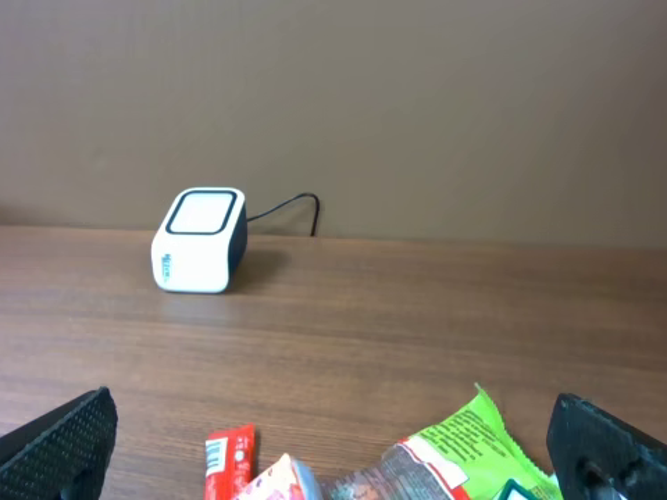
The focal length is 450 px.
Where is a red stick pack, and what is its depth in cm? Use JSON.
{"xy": [229, 443], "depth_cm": 30.6}
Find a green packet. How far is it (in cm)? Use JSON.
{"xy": [455, 463], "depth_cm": 26.5}
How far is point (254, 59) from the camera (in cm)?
56.4
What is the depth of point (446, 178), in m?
0.588
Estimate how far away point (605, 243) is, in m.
0.589
